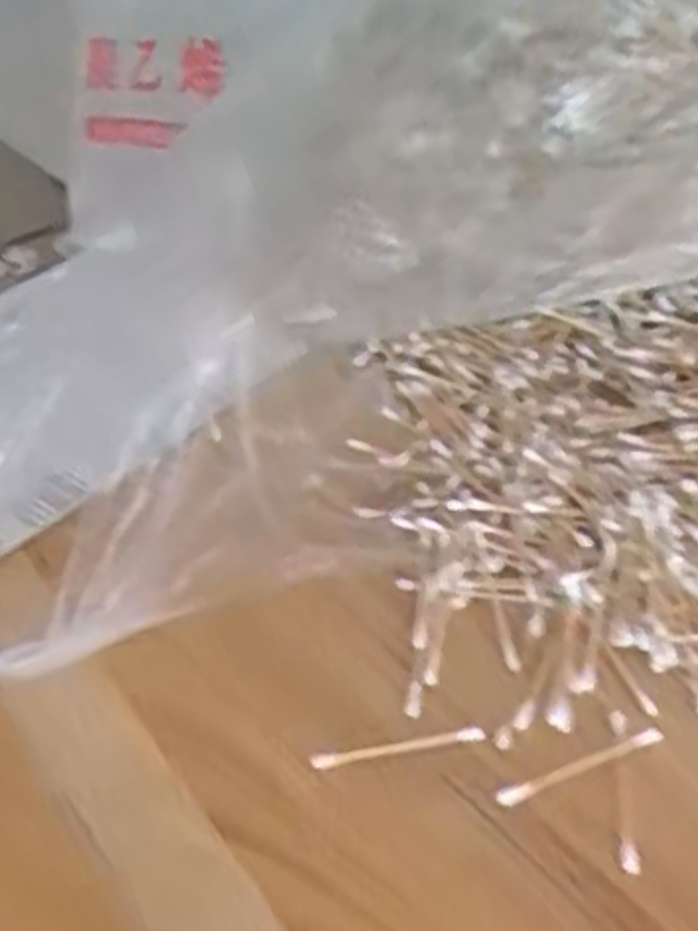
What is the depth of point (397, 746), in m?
0.46
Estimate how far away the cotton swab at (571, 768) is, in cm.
44.2
